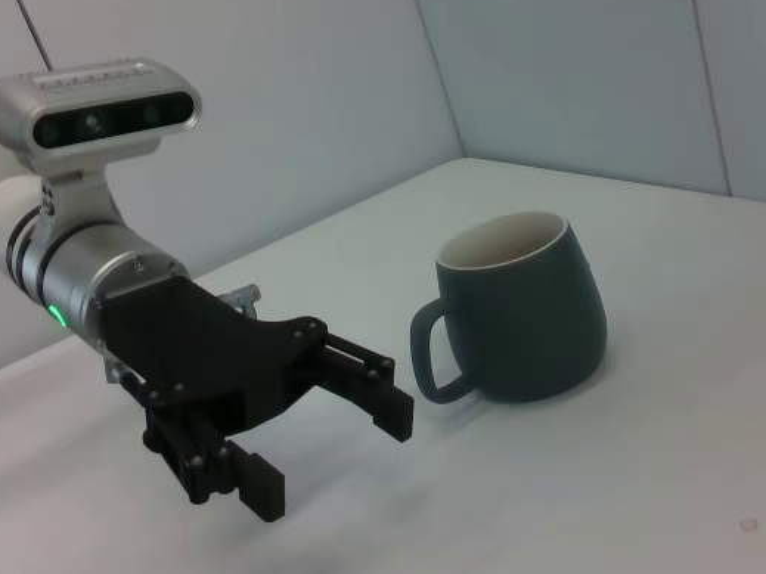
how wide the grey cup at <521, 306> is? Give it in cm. About 10.4 cm across.
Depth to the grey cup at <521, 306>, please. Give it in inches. I'd say 19.0 in.
